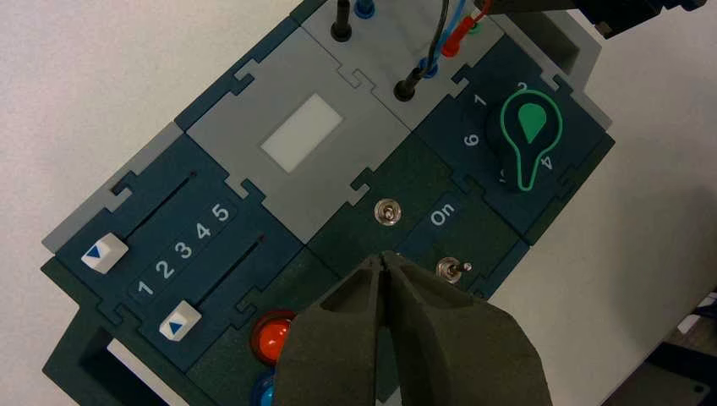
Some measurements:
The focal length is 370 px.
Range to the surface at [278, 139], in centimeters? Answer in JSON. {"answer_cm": 22.6}
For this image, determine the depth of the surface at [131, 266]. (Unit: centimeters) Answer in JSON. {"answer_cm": 20.7}
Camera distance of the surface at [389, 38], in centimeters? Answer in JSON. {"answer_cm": 24.0}
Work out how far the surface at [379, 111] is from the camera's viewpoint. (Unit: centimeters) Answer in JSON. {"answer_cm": 23.5}
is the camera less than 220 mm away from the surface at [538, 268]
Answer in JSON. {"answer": false}
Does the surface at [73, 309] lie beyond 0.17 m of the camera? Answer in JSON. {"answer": true}
